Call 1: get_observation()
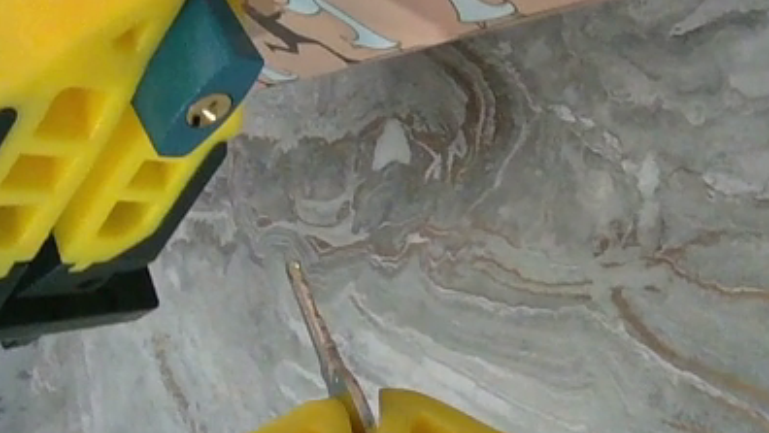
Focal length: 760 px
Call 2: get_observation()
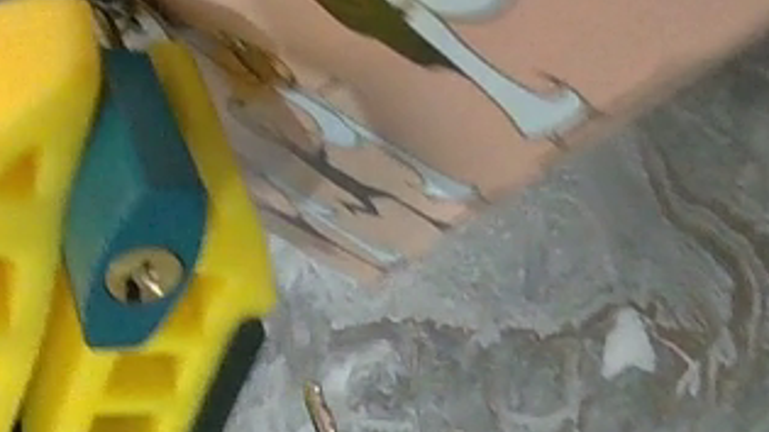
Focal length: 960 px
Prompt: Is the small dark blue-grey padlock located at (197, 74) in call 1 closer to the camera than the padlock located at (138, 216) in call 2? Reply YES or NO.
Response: NO

